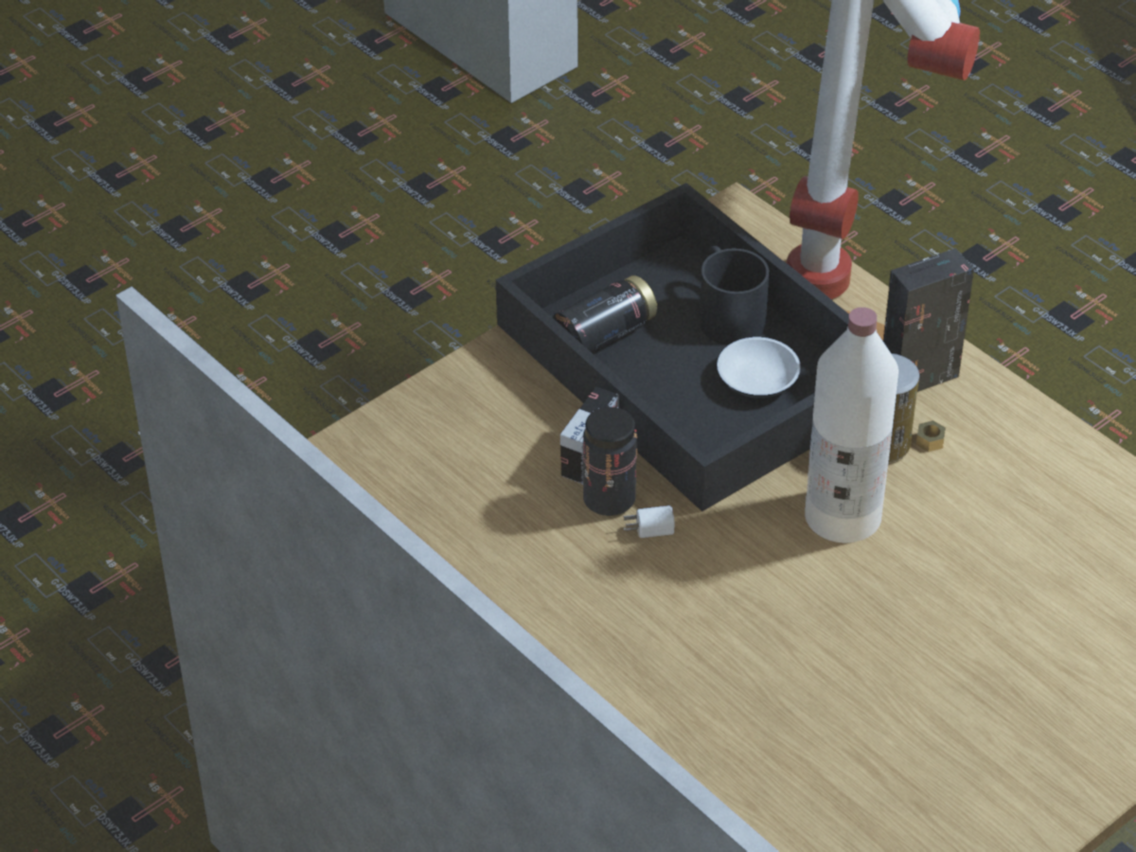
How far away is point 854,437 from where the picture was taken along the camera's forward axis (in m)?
2.870

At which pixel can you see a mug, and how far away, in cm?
[733, 295], 315.9 cm

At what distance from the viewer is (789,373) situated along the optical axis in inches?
124.66

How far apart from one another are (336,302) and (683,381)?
1.159m

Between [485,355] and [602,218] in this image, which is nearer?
[485,355]

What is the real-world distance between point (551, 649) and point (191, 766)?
85.9cm

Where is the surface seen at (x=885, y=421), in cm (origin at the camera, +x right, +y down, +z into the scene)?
(34.8, -0.5, 287.1)

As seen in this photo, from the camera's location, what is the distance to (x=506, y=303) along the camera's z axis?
10.501ft

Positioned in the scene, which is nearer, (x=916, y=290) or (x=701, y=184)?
(x=916, y=290)

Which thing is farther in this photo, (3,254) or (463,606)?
(3,254)

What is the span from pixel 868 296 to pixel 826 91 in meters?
0.302

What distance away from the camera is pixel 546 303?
3.266 metres

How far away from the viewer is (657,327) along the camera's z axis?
10.635 feet

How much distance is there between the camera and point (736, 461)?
3.008 m

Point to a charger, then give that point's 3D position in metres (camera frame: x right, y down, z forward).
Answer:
[651,522], at (0.095, 0.109, 2.978)

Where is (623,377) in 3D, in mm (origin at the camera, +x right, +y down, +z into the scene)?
(67, -59, 3179)

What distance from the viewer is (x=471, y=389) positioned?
317.0cm

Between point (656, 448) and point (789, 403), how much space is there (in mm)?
196

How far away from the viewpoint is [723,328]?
3.199 meters
